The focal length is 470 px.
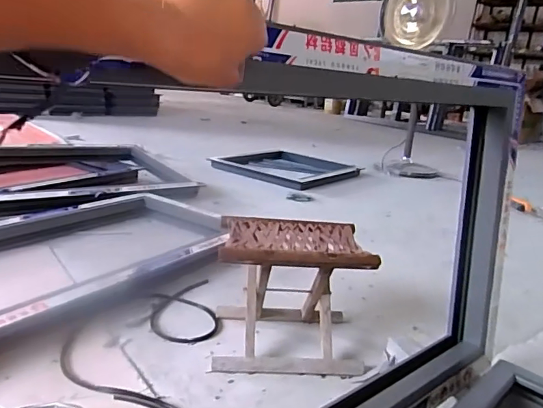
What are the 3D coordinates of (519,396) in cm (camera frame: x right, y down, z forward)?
(43.2, 33.5, 82.2)

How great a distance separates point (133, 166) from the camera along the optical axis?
2401mm

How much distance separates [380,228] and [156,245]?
992 millimetres

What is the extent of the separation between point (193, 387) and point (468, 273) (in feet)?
1.909

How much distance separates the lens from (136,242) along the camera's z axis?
1.671 metres

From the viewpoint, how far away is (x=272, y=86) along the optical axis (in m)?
0.461

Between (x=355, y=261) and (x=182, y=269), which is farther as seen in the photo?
(x=182, y=269)

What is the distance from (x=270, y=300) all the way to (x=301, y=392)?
0.339m

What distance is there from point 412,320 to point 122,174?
165.4 centimetres

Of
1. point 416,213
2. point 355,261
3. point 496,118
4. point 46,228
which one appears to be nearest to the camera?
point 496,118

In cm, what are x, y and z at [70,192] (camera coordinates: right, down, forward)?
(-74.7, -4.2, 175.3)

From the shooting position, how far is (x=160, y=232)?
175.1cm

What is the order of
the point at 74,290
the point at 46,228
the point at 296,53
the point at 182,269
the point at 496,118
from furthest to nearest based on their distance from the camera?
the point at 46,228 → the point at 182,269 → the point at 74,290 → the point at 496,118 → the point at 296,53

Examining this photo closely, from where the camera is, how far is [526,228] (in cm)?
225.0

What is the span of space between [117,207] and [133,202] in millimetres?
69

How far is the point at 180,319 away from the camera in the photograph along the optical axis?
1140mm

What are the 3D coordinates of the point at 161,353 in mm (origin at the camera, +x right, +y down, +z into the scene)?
(-237, 320, 1010)

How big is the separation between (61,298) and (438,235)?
5.220 ft

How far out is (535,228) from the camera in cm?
226.1

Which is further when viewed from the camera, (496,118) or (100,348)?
(100,348)

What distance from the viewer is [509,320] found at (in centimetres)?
132.9

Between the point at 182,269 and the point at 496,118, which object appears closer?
the point at 496,118

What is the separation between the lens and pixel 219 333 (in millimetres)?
1108
